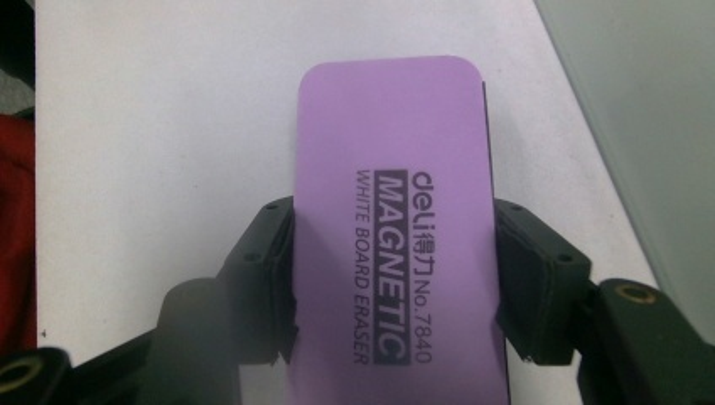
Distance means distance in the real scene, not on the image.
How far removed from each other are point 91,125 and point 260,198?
7.1cm

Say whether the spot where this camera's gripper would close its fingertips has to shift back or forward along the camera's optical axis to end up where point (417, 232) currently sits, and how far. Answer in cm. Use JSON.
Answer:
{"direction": "back", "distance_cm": 3.4}

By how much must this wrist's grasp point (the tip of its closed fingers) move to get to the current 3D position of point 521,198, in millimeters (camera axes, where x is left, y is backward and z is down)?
(-45, -7, -8)

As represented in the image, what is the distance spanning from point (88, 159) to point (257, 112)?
2.47 inches

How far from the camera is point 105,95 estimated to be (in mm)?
137

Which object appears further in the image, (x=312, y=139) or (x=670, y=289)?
(x=670, y=289)

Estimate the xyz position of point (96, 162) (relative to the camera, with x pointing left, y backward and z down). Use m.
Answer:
(0.093, -0.130, -0.014)

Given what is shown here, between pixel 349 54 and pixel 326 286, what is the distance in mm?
93

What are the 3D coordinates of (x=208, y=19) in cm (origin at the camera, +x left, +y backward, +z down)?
(5.8, -14.3, -7.2)

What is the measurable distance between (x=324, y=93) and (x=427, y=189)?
0.034 metres

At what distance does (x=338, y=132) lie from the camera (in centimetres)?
8.5

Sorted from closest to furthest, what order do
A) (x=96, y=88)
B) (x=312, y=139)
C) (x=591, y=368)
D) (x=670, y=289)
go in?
(x=591, y=368), (x=312, y=139), (x=670, y=289), (x=96, y=88)

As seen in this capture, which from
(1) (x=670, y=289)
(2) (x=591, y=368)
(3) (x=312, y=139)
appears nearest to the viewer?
(2) (x=591, y=368)

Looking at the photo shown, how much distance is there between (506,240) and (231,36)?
0.125 metres

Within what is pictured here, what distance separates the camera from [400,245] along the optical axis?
7.8cm

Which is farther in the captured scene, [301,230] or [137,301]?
[137,301]

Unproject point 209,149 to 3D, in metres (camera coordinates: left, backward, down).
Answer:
(0.052, -0.129, -0.019)

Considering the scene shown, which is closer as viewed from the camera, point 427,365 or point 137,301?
point 427,365

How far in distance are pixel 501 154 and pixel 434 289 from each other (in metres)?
0.067

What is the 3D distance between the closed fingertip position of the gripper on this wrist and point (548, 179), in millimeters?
57

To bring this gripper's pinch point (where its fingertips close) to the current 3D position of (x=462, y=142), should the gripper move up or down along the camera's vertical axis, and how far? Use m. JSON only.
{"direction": "up", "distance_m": 0.020}

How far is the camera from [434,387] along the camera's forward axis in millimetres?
72

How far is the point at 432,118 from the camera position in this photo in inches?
3.28

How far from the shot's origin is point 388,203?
0.261 ft

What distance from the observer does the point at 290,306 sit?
7.8 centimetres

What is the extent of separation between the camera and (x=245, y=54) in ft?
0.453

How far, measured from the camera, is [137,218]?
124mm
